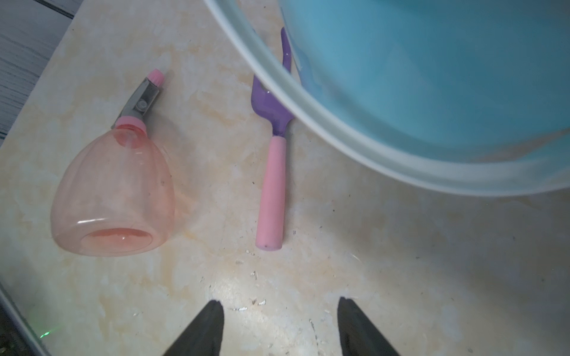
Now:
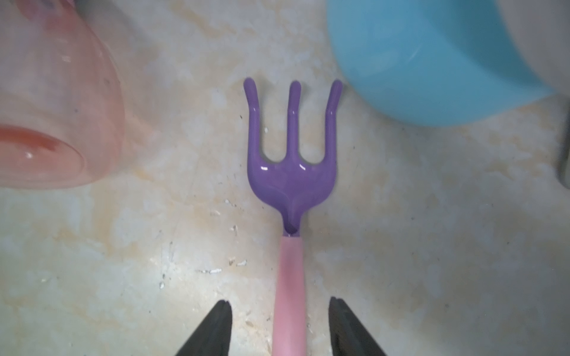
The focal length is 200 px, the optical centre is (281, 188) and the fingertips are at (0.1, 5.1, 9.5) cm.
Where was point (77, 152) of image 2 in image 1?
[149, 232]
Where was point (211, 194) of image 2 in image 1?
[235, 246]
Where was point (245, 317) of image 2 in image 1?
[267, 350]
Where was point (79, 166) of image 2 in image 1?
[150, 240]
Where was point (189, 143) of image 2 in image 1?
[218, 208]
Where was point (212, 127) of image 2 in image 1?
[233, 193]
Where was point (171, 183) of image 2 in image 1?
[207, 240]
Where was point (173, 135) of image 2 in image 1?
[207, 203]
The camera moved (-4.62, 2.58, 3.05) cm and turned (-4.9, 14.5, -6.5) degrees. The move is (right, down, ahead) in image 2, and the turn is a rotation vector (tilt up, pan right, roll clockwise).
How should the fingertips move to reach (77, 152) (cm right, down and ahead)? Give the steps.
Match in image 1: (149, 232)
Lens distortion: small, but non-square pixels can throw off triangulation
Estimated depth: about 11.5 cm
Right of the camera = (x - centre x) * depth / focal length = (77 - 281) * 11.5 / 200 = -11.7 cm
Down from the camera = (y - centre y) * depth / focal length = (152 - 188) * 11.5 / 200 = -2.1 cm
From the fingertips = (right, down, depth) - fingertips = (-11.7, -2.1, 11.5) - (0.1, 5.1, 9.5) = (-11.8, -7.2, 2.0) cm
Between the fingers? no
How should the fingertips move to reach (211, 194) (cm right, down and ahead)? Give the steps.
Match in image 1: (235, 246)
Lens distortion: small
With the camera's turn undone = (235, 246) rotated by (4.9, -14.5, 6.5) degrees = (173, 224)
Disparity in x = 173 - 211 = -38 px
Pixels from centre = 173 - 281 = -108 px
Depth = (focal length * move right - pixels from centre * move ahead) / disparity = (200 * (-4.62) - (-108) * 3.05) / (-38) = (-924 - (-329.4)) / (-38) = -594.6 / (-38) = 15.6 cm
Right of the camera = (x - centre x) * depth / focal length = (211 - 281) * 15.6 / 200 = -5.5 cm
Down from the camera = (y - centre y) * depth / focal length = (194 - 188) * 15.6 / 200 = 0.5 cm
From the fingertips = (right, down, depth) - fingertips = (-5.5, 0.5, 15.6) - (0.1, 5.1, 9.5) = (-5.6, -4.6, 6.1) cm
Between the fingers? no
